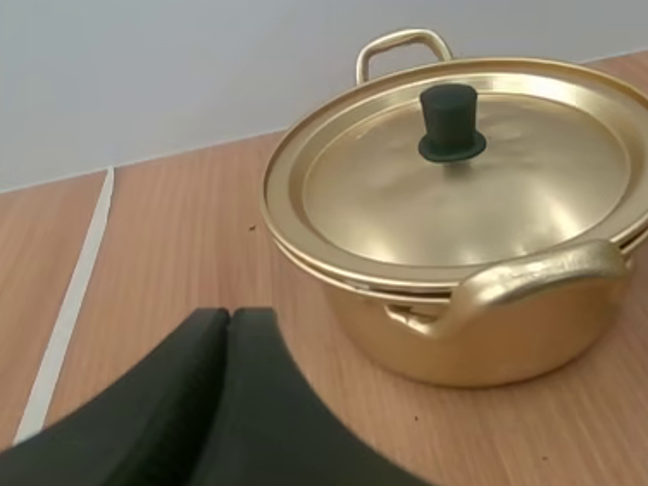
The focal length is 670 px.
* **farther target (the black knob at (448, 123), pixel (440, 78)):** Pixel (440, 78).
* **distance camera to pixel (552, 335):** 248 mm.
* **pixel (479, 59) camera depth:** 342 mm.
* **pixel (545, 37) depth (from camera):** 473 mm.
* **the black knob at (448, 123)–pixel (438, 416) distance:** 117 mm.
* **pixel (524, 233) camera distance:** 240 mm.
* **depth at pixel (438, 416):** 273 mm.
* **direct distance pixel (524, 233)–pixel (440, 78):** 131 mm.
